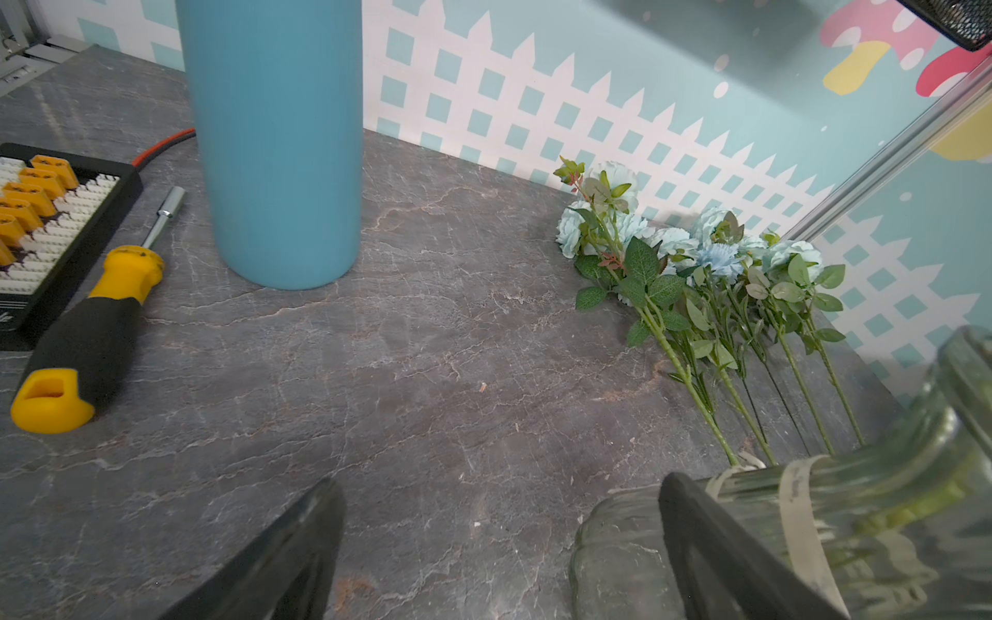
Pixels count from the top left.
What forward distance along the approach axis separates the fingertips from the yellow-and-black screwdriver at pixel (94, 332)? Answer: That'd be 9.0 centimeters.
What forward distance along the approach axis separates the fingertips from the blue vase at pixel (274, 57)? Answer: That'd be 12.9 centimeters.
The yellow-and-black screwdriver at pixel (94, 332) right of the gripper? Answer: No
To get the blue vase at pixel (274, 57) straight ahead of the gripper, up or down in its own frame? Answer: The gripper should go up.
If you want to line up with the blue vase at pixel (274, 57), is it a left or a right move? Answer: From what I can see, left.
